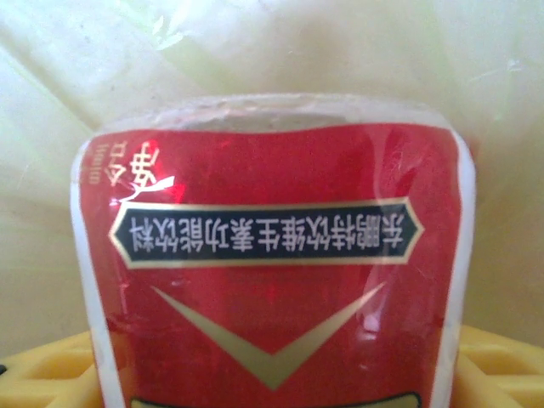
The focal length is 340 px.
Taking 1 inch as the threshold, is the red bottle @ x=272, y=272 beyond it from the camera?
yes
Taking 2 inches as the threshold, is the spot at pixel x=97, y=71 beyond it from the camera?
yes
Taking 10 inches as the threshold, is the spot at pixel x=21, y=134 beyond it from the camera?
no
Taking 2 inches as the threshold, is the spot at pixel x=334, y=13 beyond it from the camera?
yes
